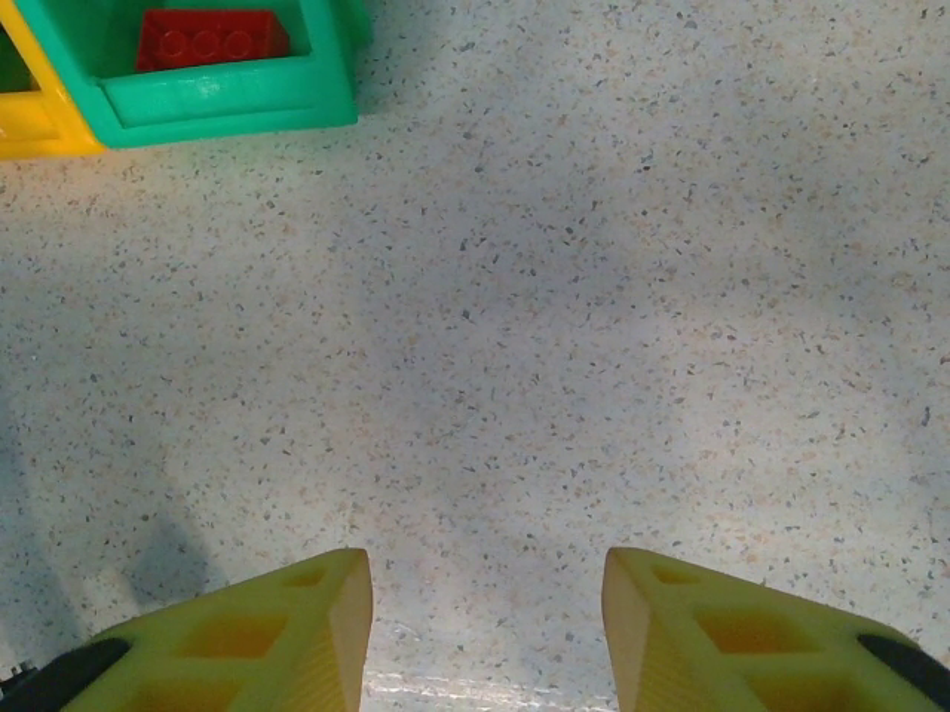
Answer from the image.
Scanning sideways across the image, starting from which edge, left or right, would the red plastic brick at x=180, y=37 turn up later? Right
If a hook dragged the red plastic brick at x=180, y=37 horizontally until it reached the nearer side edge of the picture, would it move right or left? Left
